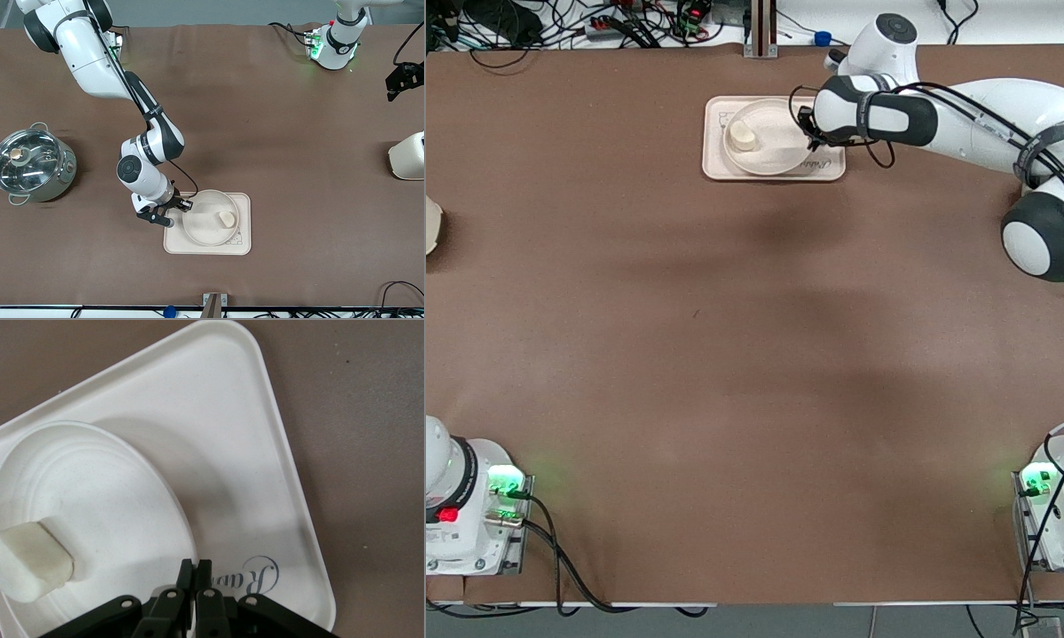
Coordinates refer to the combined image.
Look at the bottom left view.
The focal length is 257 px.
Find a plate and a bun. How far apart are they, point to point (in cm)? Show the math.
Plate: at (119, 498), depth ≈ 18.0 cm
Bun: at (32, 562), depth ≈ 19.6 cm
Offset across the image ≈ 8.9 cm
Depth offset = 19.6 − 18.0 = 1.6 cm
Total distance = √(offset across the image² + depth offset²) = √(8.9² + 1.6²) = 9.0 cm
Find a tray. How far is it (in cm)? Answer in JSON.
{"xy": [252, 452], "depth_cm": 17.0}
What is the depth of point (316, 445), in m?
0.159
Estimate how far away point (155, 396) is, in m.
0.187
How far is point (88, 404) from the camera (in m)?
0.205
